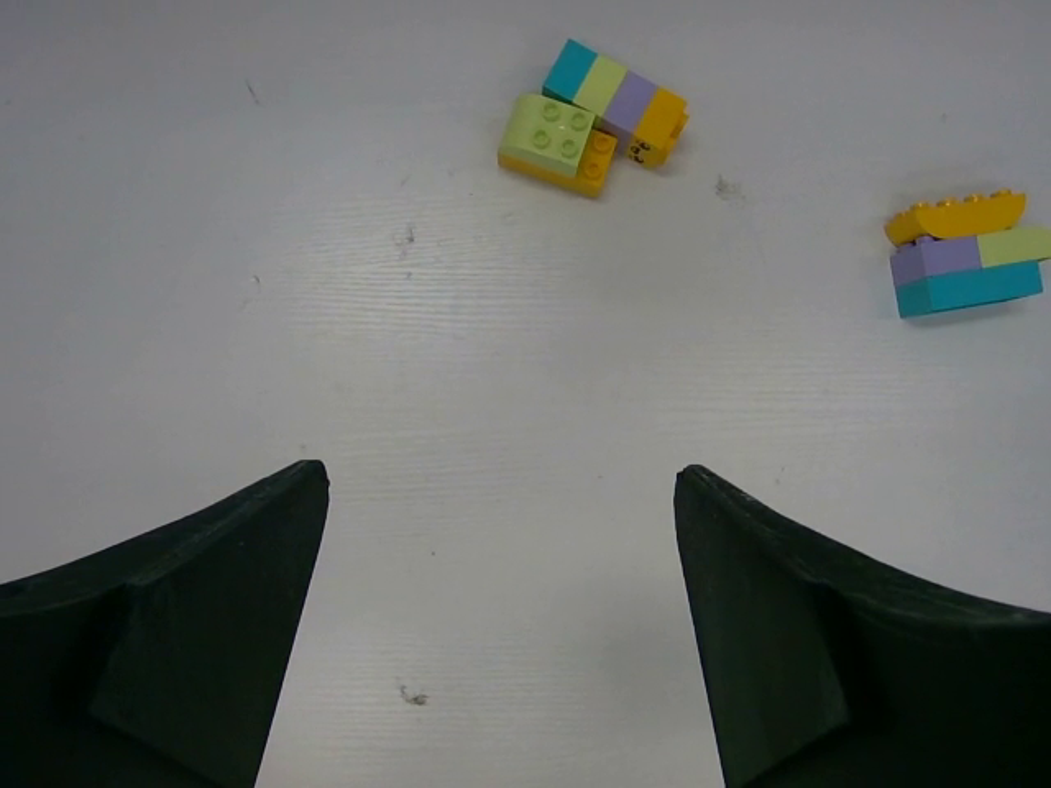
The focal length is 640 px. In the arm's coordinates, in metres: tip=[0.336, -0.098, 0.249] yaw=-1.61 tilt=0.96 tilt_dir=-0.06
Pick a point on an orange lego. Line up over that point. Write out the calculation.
Orange lego: pixel (979, 214)
Going straight down, the gripper lands at: (498, 461)
Gap right in the image: about 0.267 m
Gap up in the image: about 0.138 m
Image right, in the arm's axes = (cos(yaw), sin(yaw)) = (cos(-1.61), sin(-1.61)) = (-0.039, -0.999)
Image up, in the arm's axes = (-sin(yaw), cos(yaw)) = (0.999, -0.039)
Move = gap right * image right + gap up * image up = 0.267 * (-0.039, -0.999) + 0.138 * (0.999, -0.039) = (0.127, -0.272) m
Target = tip + move = (0.336, -0.098) + (0.127, -0.272) = (0.463, -0.370) m
Distance to move = sqrt(0.127^2 + (-0.272)^2) = 0.300 m
Lined up already (within 0.02 m)? 0.300 >= 0.02, so no
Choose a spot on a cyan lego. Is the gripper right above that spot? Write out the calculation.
Cyan lego: pixel (1005, 283)
Going straight down, the gripper lands at: (498, 461)
Gap right in the image: about 0.280 m
Gap up in the image: about 0.099 m
Image right, in the arm's axes = (cos(yaw), sin(yaw)) = (cos(-1.61), sin(-1.61)) = (-0.039, -0.999)
Image up, in the arm's axes = (-sin(yaw), cos(yaw)) = (0.999, -0.039)
Move = gap right * image right + gap up * image up = 0.280 * (-0.039, -0.999) + 0.099 * (0.999, -0.039) = (0.088, -0.284) m
Target = tip + move = (0.336, -0.098) + (0.088, -0.284) = (0.424, -0.382) m
Distance to move = sqrt(0.088^2 + (-0.284)^2) = 0.297 m
Lined up (within 0.02 m)? 0.297 >= 0.02, so no
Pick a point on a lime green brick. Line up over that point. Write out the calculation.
Lime green brick: pixel (546, 135)
Going straight down, the gripper lands at: (498, 461)
Gap right in the image: about 0.025 m
Gap up in the image: about 0.176 m
Image right, in the arm's axes = (cos(yaw), sin(yaw)) = (cos(-1.61), sin(-1.61)) = (-0.039, -0.999)
Image up, in the arm's axes = (-sin(yaw), cos(yaw)) = (0.999, -0.039)
Move = gap right * image right + gap up * image up = 0.025 * (-0.039, -0.999) + 0.176 * (0.999, -0.039) = (0.175, -0.032) m
Target = tip + move = (0.336, -0.098) + (0.175, -0.032) = (0.511, -0.130) m
Distance to move = sqrt(0.175^2 + (-0.032)^2) = 0.178 m
Lined up already (within 0.02 m)? 0.178 >= 0.02, so no
